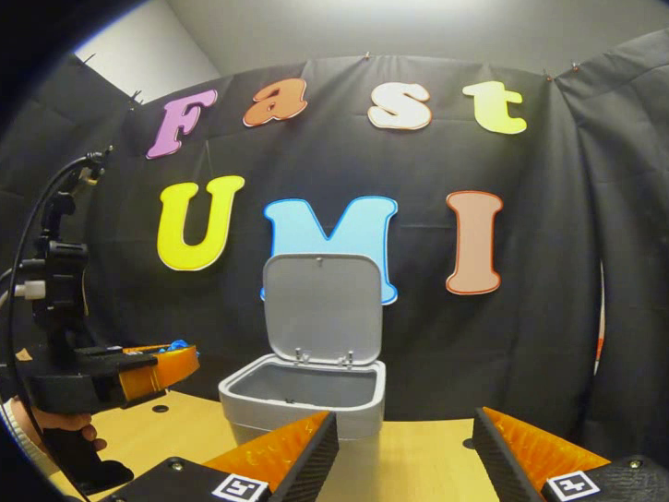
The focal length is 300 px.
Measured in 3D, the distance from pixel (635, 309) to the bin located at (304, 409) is 73 cm.
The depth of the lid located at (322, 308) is 46 cm.
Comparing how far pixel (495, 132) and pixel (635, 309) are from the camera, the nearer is pixel (635, 309).
